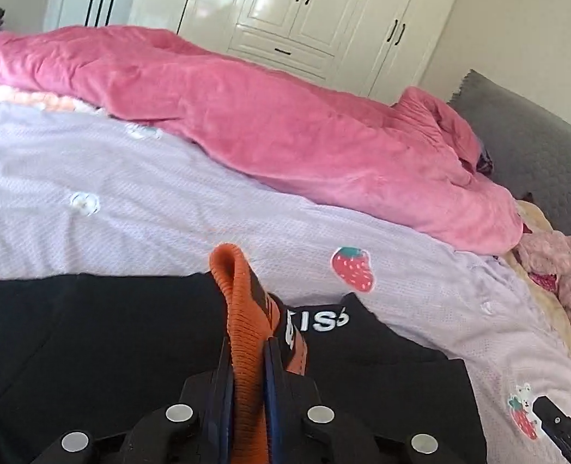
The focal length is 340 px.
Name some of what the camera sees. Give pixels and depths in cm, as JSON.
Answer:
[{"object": "black garment", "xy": [41, 357], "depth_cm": 16.2}, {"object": "pink quilt", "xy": [276, 122], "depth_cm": 49.4}, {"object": "lilac bedspread", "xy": [84, 183], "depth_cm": 32.6}]

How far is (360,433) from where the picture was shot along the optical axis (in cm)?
6.5

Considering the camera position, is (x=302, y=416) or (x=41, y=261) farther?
(x=41, y=261)

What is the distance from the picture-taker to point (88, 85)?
0.503 metres

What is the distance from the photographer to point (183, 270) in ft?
0.959

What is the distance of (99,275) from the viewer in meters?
0.233

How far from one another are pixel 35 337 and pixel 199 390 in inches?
6.70

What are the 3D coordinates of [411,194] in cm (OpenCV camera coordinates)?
(20.0, -6.3, 50.4)

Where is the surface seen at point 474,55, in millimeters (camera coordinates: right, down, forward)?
(1556, -1457, 2136)

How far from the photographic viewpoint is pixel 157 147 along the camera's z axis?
0.441 meters

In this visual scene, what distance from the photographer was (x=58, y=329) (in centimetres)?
18.3

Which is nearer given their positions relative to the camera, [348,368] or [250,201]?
[348,368]

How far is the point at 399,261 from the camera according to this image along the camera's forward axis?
451 millimetres

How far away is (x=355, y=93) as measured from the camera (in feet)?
8.622

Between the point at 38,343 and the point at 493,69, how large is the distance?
9.223 ft

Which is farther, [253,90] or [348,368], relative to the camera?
[253,90]

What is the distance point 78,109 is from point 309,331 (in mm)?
535

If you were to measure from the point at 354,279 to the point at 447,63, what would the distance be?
2.898m
